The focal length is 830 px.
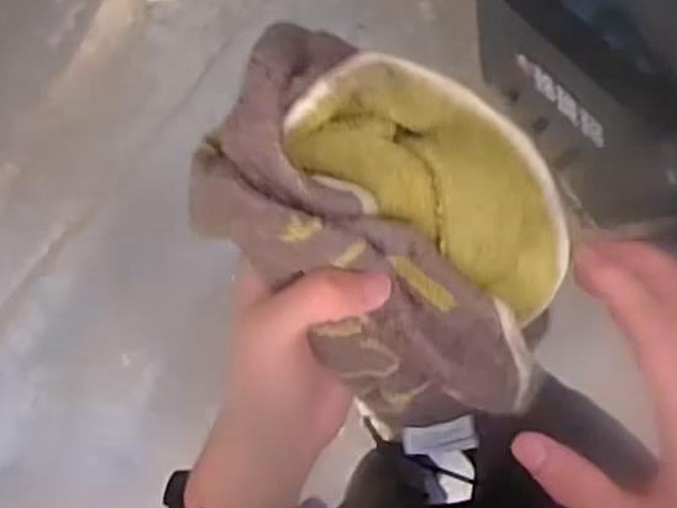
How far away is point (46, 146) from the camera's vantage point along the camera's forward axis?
4.786 ft

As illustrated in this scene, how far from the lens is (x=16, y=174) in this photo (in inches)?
57.17

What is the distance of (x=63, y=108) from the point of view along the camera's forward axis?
1.463m

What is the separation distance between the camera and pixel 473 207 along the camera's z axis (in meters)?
0.309

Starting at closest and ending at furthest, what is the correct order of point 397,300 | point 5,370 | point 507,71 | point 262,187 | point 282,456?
1. point 262,187
2. point 397,300
3. point 282,456
4. point 507,71
5. point 5,370

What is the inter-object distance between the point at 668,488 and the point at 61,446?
4.460 feet

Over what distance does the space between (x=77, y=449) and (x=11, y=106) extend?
630mm

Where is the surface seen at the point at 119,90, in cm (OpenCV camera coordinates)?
(-39.0, -28.9, 147.5)

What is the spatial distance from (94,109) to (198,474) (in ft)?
4.013

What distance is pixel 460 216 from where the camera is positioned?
30.8cm

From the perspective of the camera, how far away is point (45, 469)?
1.494 meters

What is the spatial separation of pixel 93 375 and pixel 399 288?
129.5 centimetres

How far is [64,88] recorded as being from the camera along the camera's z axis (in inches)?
57.32

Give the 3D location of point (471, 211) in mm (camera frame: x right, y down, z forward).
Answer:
(48, -15, 309)

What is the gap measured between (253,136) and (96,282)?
1.270 meters

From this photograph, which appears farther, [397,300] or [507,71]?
[507,71]

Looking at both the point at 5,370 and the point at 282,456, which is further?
the point at 5,370

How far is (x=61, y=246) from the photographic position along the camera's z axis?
4.751ft

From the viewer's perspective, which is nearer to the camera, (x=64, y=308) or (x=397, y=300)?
(x=397, y=300)

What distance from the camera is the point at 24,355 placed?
1.449 meters

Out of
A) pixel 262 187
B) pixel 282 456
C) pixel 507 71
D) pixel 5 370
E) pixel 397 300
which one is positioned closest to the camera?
pixel 262 187

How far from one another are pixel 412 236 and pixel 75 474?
1.379 metres

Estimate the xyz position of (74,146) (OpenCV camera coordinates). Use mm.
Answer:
(-472, -192, 1475)
